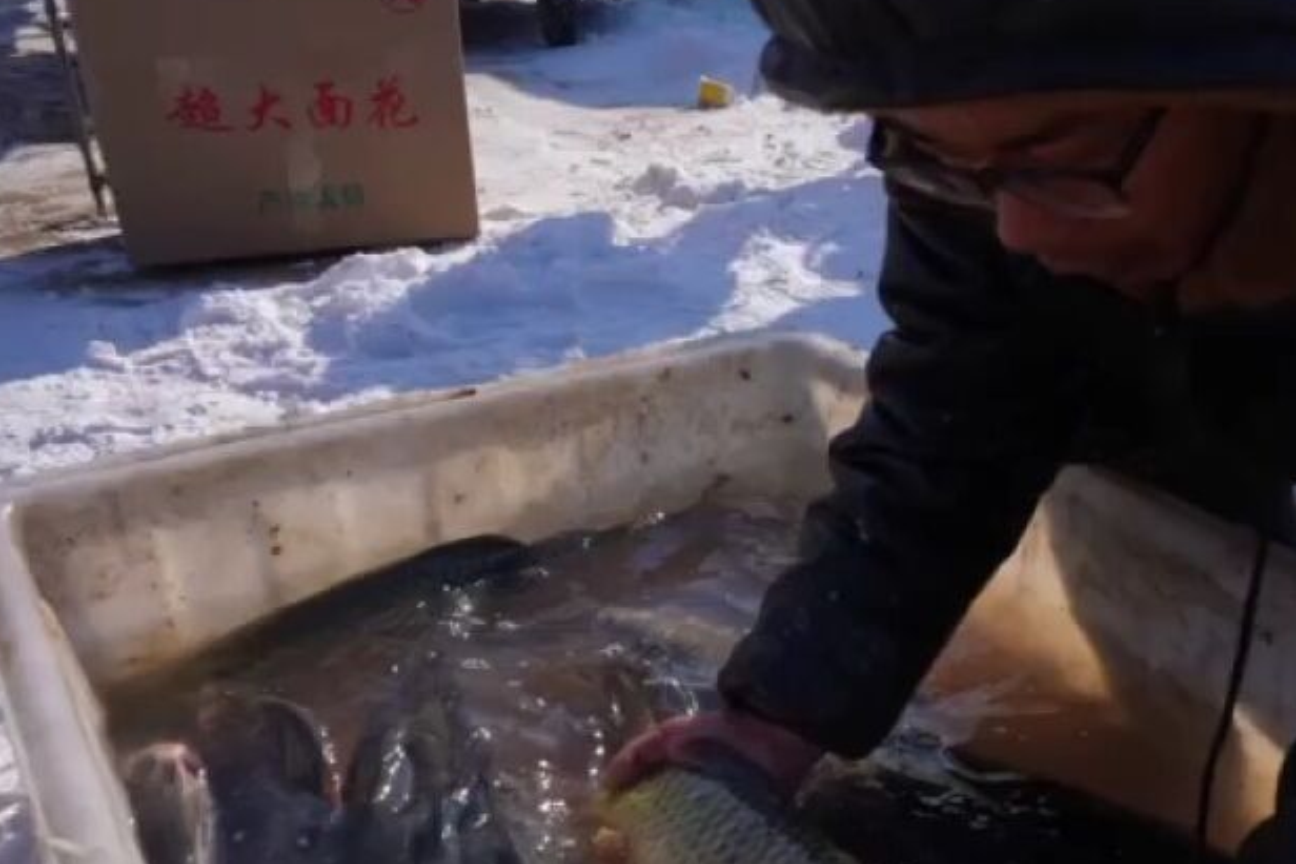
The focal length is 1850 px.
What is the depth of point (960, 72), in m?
0.892
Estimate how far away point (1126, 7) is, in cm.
85.4
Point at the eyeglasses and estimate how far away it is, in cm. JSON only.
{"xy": [1013, 179], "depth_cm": 99.2}
